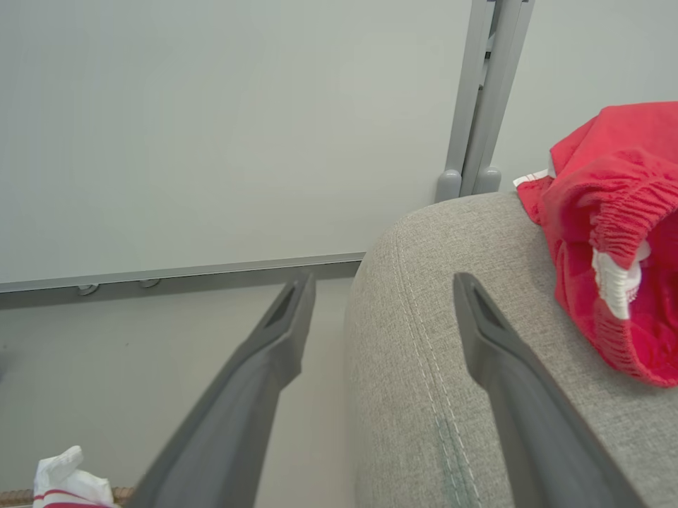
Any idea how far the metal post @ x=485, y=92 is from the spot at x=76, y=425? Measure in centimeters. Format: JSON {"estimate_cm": 75.0}
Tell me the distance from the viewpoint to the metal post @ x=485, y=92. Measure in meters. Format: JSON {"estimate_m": 0.483}
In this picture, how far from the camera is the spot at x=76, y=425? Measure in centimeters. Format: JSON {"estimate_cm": 50.3}
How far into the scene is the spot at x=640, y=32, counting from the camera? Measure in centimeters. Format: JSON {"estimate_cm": 43.3}
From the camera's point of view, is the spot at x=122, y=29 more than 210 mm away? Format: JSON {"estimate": true}
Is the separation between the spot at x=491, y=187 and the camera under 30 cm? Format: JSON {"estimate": false}
